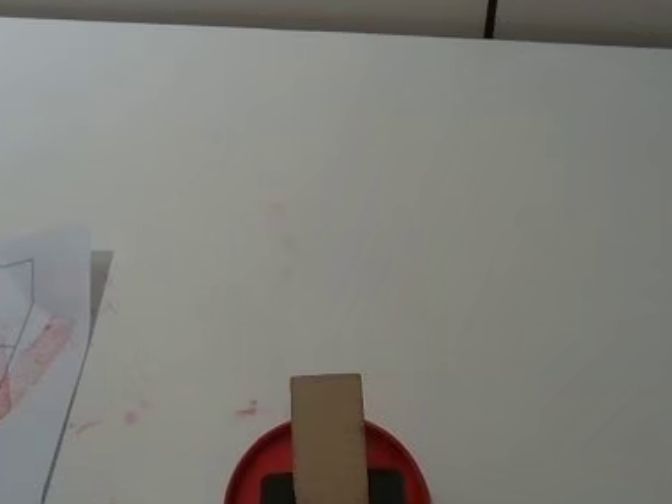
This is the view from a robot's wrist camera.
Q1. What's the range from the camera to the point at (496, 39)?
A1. ~34.7 cm

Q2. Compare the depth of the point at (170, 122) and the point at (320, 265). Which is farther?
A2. the point at (170, 122)

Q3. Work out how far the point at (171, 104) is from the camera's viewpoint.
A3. ~32.9 cm

